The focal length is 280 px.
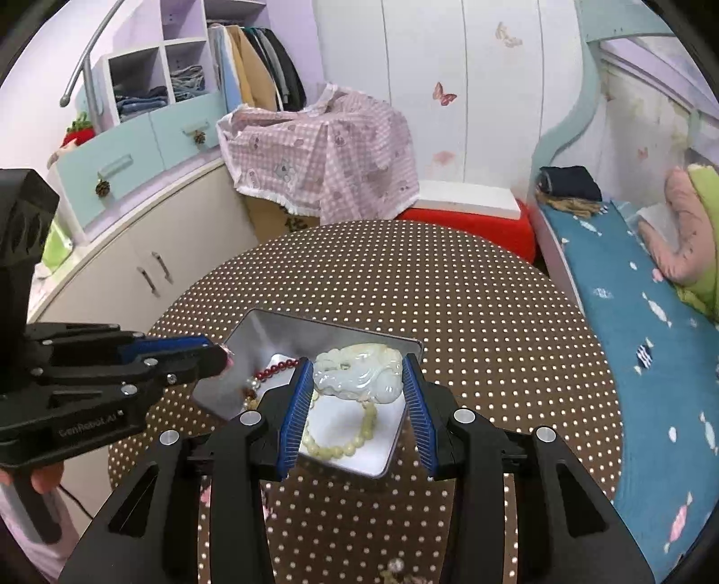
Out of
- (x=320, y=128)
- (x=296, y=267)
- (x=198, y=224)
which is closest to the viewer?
(x=296, y=267)

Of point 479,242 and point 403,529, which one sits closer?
point 403,529

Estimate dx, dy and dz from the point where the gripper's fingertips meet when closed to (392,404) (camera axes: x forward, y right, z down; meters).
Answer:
(0.079, 0.029, 0.047)

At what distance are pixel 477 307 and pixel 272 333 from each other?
0.211m

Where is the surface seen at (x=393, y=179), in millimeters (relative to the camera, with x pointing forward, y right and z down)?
(1161, 177, -541)

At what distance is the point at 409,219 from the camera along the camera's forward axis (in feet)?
4.165

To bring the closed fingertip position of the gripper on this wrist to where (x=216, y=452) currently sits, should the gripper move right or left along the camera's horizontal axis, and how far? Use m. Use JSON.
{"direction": "left", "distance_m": 0.038}

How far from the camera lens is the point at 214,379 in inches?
6.93

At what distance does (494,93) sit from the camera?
0.966 metres

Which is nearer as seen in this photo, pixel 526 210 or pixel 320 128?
pixel 320 128

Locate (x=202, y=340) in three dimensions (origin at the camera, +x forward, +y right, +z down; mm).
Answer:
(152, -94, 26)

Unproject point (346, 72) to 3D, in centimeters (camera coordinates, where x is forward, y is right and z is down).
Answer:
(111.0, -4.2, -120.4)

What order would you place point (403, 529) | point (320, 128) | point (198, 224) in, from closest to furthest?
point (403, 529) → point (320, 128) → point (198, 224)

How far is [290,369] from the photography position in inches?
9.85

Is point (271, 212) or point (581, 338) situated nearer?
point (581, 338)

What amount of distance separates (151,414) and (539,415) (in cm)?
38.0

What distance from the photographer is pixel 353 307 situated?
30.7 centimetres

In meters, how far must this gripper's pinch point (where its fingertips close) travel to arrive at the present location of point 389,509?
0.117

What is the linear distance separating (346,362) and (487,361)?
6.72 inches

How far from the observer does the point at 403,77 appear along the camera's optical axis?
1069mm

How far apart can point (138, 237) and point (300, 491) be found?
827 millimetres

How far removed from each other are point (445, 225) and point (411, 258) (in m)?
0.982

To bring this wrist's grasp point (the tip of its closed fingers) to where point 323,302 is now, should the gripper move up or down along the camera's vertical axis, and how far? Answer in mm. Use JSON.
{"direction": "up", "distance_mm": 33}

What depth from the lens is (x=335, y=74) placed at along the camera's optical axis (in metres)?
1.128

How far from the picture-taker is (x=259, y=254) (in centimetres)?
41.9

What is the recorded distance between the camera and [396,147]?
1.116 metres

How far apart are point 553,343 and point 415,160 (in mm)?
1256
